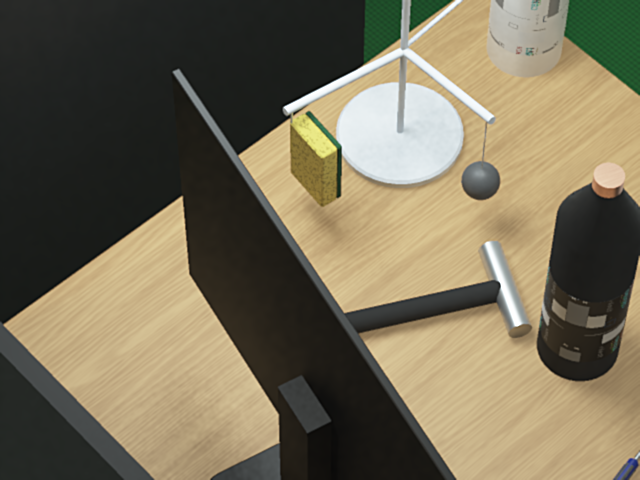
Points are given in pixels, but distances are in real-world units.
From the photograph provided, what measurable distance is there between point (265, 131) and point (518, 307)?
2.393ft

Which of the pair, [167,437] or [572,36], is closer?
[167,437]

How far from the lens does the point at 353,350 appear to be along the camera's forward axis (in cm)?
183.0

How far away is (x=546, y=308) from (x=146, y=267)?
1.470 ft

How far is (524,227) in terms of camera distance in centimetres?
244.3

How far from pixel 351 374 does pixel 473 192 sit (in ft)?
1.81

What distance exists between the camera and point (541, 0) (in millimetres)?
2449

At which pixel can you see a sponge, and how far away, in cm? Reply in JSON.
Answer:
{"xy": [316, 159], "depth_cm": 232.8}

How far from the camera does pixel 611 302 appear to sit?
220.9 cm

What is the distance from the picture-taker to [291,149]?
2376 millimetres

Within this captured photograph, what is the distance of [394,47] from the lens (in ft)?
8.49

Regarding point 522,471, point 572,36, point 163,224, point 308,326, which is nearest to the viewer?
point 308,326

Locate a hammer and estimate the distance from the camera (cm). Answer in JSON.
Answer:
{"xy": [456, 300], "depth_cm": 236.1}

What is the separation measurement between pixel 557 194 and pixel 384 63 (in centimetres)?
26.1

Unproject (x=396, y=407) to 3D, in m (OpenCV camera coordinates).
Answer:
(0.062, 0.136, 1.787)

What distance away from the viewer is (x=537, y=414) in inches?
90.91

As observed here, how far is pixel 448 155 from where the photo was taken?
2.48 metres

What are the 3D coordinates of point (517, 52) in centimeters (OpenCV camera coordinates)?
(22.6, -21.5, 252.7)

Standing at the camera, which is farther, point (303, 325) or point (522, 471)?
point (522, 471)
